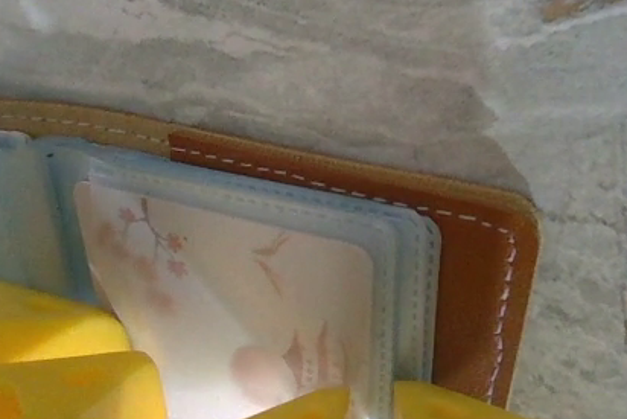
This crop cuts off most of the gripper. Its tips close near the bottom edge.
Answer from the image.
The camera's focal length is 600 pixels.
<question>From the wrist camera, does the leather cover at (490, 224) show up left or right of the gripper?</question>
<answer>right</answer>
